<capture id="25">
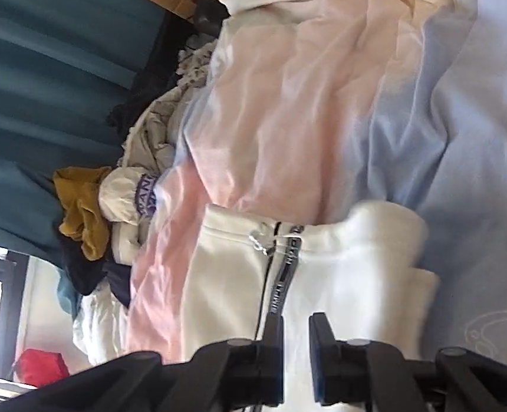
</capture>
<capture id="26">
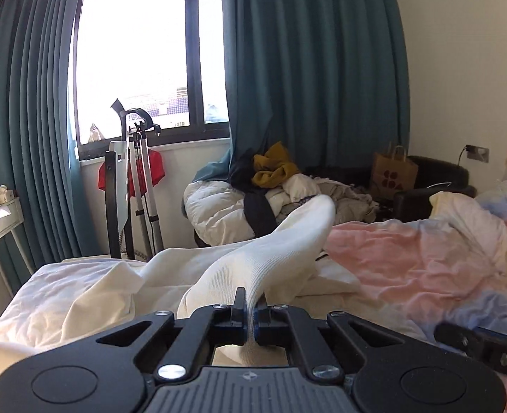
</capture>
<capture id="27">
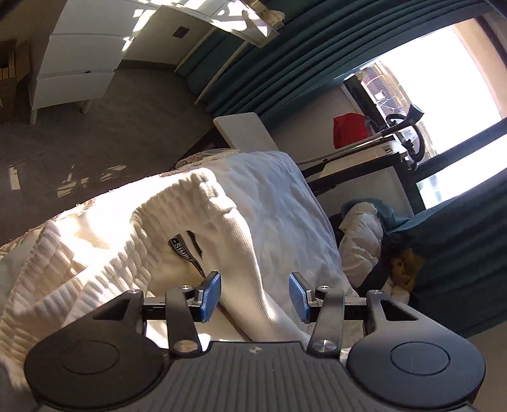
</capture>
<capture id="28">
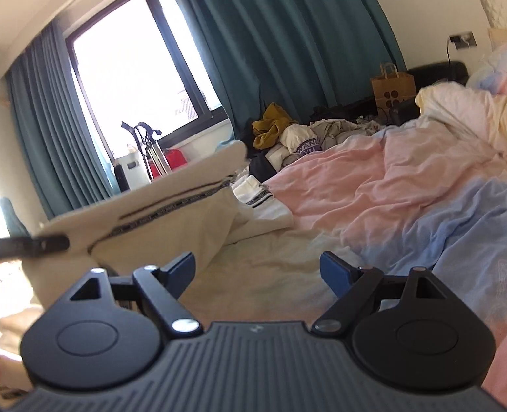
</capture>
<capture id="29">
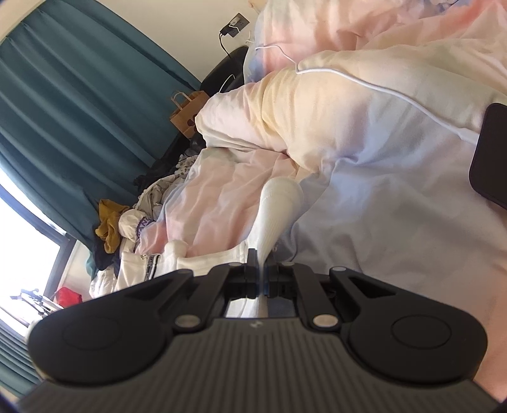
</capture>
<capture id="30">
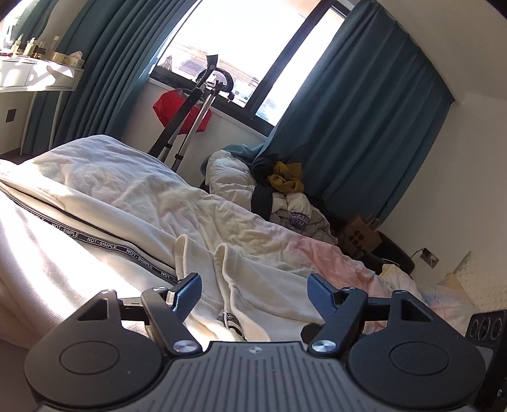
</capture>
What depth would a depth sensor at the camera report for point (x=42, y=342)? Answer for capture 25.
147 centimetres

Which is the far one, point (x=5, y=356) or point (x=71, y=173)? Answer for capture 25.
point (x=5, y=356)

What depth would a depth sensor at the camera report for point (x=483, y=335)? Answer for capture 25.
18 centimetres

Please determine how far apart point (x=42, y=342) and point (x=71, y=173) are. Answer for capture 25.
69 centimetres

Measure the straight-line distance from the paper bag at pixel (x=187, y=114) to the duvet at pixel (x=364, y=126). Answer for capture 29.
131 centimetres

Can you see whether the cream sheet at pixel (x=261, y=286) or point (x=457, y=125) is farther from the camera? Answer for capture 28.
point (x=457, y=125)

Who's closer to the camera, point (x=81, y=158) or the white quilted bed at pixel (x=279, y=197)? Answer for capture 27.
the white quilted bed at pixel (x=279, y=197)

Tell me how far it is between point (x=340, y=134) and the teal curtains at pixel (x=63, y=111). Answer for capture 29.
167 centimetres

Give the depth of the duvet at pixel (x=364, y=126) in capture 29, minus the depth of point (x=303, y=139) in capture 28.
-81 centimetres

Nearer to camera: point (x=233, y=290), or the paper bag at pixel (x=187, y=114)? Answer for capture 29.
point (x=233, y=290)

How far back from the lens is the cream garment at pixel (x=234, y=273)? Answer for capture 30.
34 centimetres

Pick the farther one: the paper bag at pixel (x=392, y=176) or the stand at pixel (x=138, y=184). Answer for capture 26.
the paper bag

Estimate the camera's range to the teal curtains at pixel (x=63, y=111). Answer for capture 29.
108 centimetres

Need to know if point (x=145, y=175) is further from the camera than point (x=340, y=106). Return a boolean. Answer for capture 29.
true

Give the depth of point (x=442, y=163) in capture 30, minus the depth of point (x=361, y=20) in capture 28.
34 centimetres

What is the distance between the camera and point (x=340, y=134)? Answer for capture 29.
24 centimetres

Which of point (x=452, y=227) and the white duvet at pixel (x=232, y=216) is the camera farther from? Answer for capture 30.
point (x=452, y=227)

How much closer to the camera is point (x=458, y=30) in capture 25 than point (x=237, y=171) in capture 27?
10 centimetres

